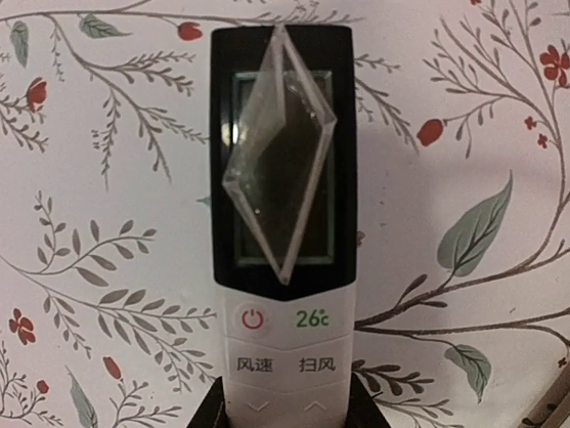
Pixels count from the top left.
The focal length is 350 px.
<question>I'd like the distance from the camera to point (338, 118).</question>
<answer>About 0.060 meters from the camera.</answer>
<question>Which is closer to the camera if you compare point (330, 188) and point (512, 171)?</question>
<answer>Looks like point (330, 188).</answer>
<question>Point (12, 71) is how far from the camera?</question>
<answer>0.097 meters, roughly.</answer>
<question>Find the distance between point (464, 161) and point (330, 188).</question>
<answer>Close to 0.049 meters.</answer>
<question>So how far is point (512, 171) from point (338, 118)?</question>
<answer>Just about 0.061 meters.</answer>
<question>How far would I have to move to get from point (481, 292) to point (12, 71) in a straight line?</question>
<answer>Around 0.180 meters, point to point.</answer>
